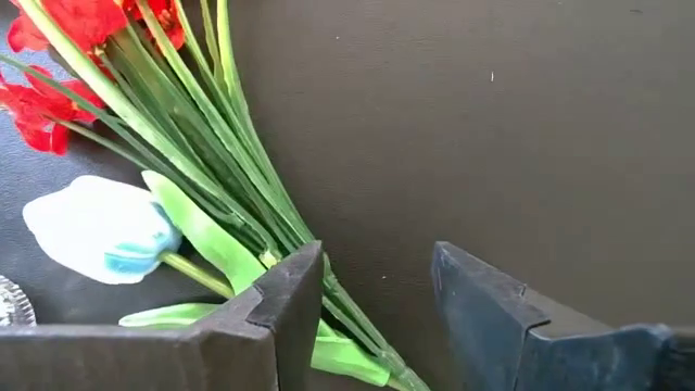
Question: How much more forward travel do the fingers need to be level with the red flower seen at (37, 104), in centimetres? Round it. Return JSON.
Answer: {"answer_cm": 4}

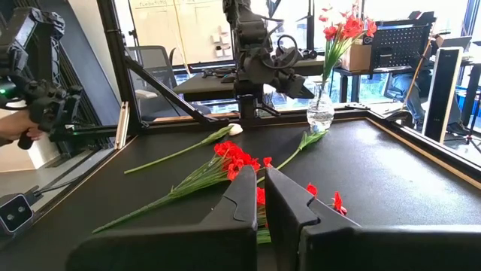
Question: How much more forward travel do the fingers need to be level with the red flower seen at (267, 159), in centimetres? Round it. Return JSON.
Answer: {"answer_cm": 36}

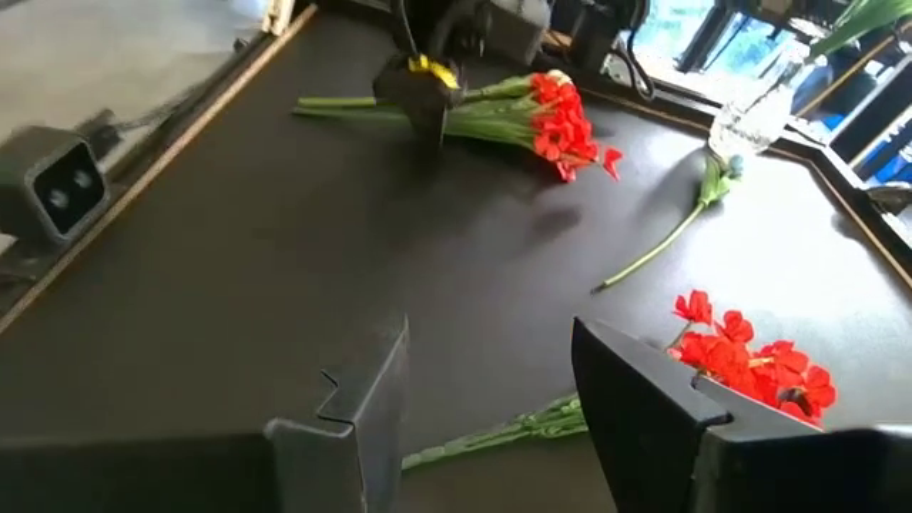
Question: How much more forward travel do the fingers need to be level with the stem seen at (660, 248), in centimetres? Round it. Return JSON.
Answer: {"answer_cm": 29}

